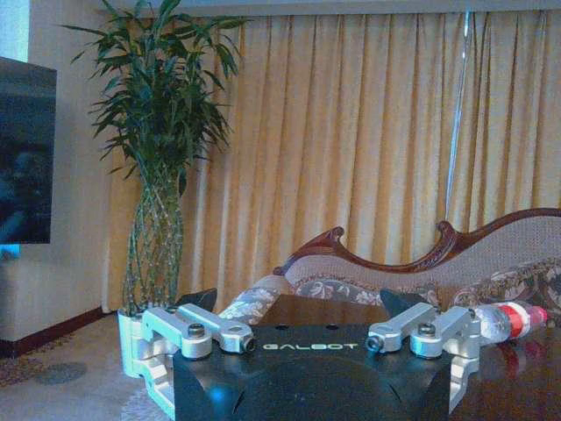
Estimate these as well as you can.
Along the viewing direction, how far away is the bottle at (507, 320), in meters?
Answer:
0.564 m
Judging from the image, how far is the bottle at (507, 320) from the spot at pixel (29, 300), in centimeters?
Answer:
247.6 cm
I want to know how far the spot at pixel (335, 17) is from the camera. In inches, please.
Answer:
95.1 in
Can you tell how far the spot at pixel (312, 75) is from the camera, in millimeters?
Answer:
2451 mm
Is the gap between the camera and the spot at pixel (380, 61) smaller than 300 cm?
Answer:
Yes
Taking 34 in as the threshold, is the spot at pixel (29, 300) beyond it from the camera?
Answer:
Yes
